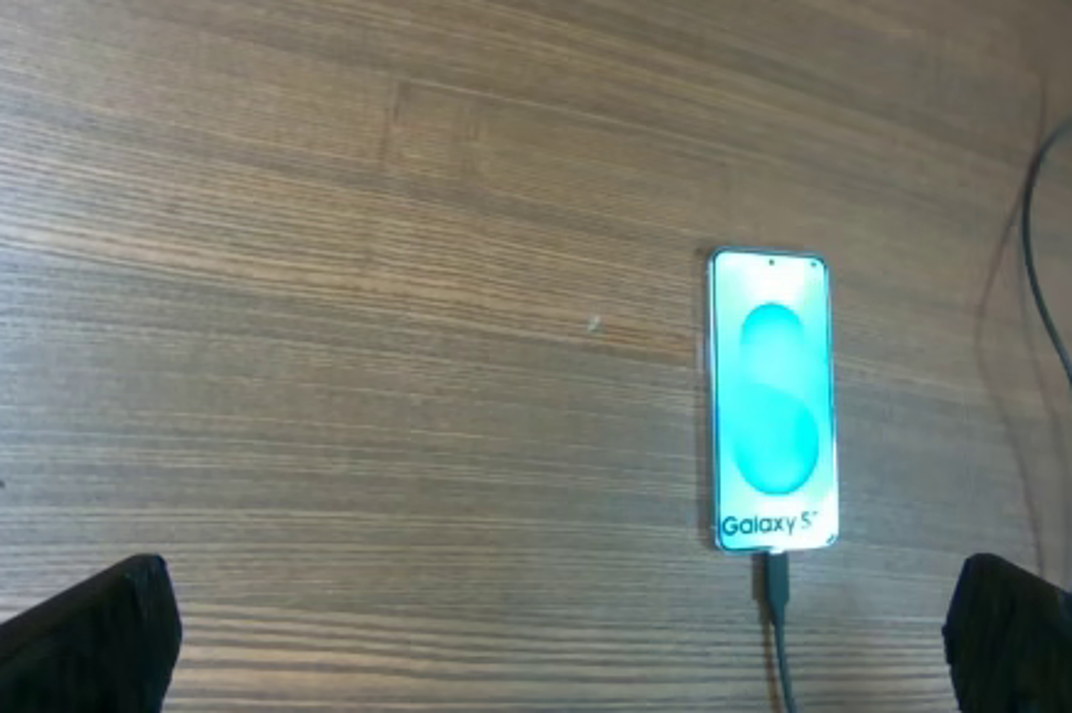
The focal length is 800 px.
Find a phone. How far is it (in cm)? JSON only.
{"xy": [773, 387], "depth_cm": 39.3}
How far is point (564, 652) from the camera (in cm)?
34.6
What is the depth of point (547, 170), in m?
0.37
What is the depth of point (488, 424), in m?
0.34
